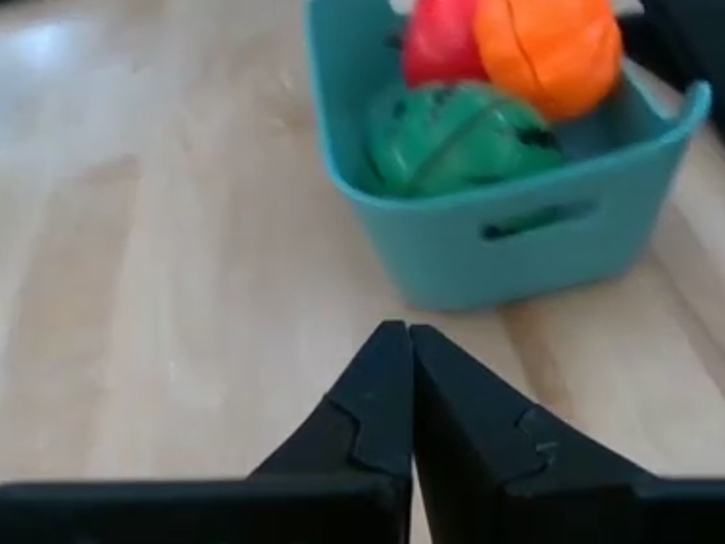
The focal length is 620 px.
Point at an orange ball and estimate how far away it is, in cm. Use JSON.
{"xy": [547, 22], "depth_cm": 18.8}
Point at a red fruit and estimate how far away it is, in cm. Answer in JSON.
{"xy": [439, 39], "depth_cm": 22.8}
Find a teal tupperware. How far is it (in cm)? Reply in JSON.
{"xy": [508, 241], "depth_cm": 17.3}
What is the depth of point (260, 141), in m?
0.30
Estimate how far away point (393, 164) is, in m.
0.18
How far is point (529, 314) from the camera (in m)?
0.20
